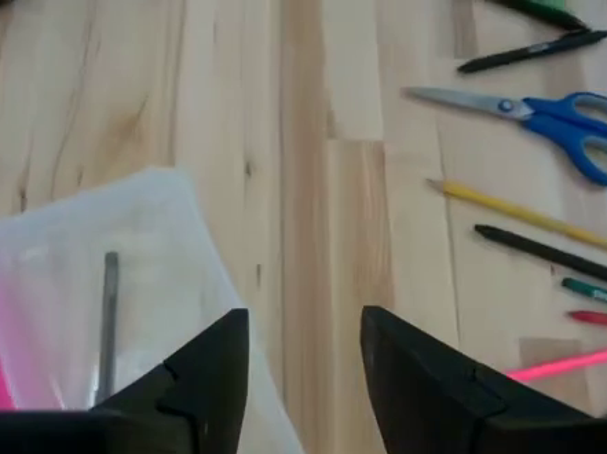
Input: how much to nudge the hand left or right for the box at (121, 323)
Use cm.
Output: 10.3 centimeters to the left
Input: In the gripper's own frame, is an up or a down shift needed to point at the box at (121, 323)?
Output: down
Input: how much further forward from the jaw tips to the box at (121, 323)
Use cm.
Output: roughly 15.3 centimeters
